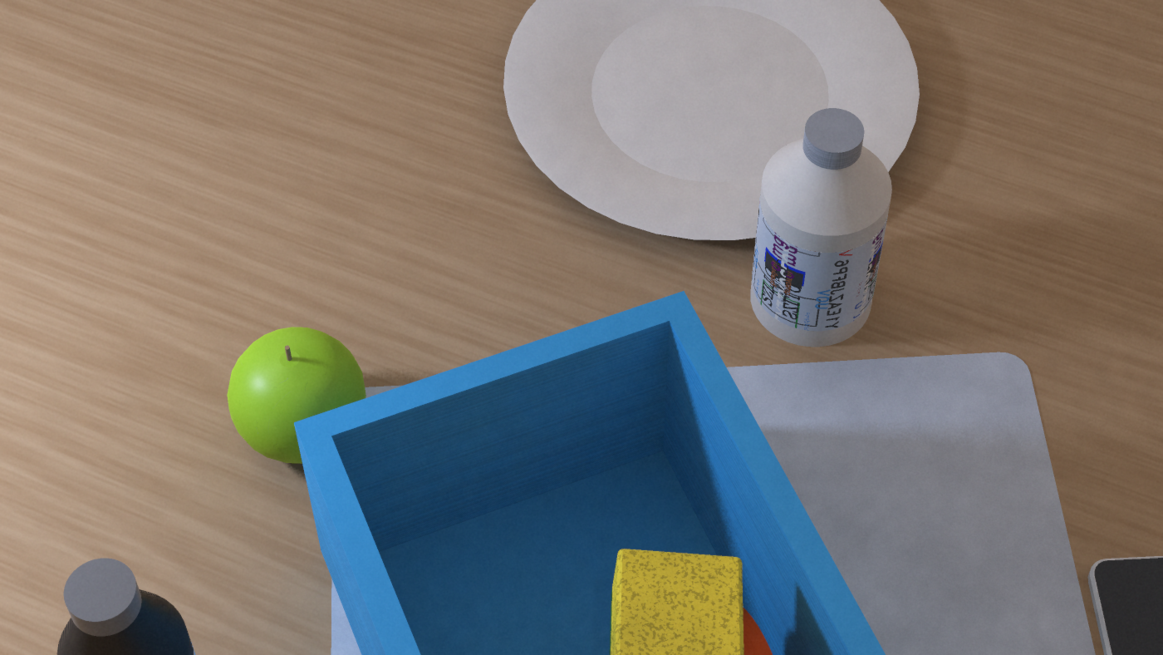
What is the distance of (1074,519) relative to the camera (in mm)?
1081

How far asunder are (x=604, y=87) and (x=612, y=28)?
0.156 feet

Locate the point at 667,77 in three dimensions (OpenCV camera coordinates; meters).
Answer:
(0.052, -0.151, 1.259)

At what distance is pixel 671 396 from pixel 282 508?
21.4 cm

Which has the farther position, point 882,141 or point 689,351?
point 882,141

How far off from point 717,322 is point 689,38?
0.21 meters

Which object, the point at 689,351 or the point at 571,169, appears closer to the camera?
the point at 689,351

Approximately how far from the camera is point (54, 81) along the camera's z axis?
4.149 feet

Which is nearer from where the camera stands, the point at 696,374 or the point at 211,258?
the point at 696,374

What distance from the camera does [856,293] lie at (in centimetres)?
111.6

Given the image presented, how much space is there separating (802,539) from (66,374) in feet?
1.43

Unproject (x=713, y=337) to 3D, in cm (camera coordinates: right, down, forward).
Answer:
(7.3, 0.5, 115.0)

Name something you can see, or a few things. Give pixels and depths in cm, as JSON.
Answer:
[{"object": "bottle", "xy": [820, 233], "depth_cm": 106.7}]

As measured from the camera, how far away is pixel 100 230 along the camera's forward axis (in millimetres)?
1196

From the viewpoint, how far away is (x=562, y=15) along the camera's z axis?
4.192 ft

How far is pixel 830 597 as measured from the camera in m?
0.92

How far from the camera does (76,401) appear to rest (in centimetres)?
112.7

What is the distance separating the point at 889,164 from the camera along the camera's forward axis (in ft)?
3.94
